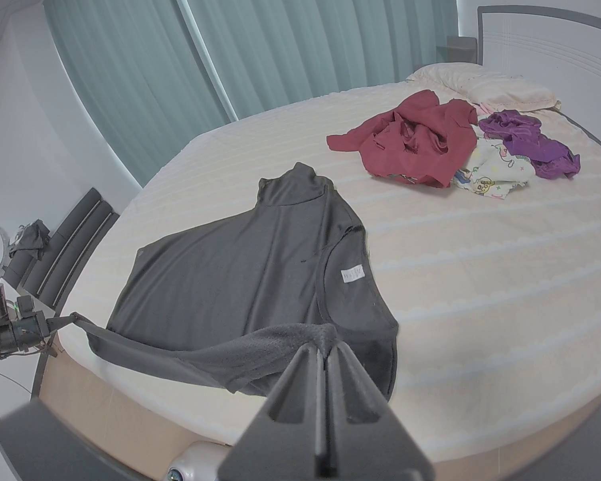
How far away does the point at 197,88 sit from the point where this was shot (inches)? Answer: 53.4 inches
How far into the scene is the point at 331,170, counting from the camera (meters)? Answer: 0.484 meters
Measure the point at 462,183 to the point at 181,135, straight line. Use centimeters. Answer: 219.4 centimeters
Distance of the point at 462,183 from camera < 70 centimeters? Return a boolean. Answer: true
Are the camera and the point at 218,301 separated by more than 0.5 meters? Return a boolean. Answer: false
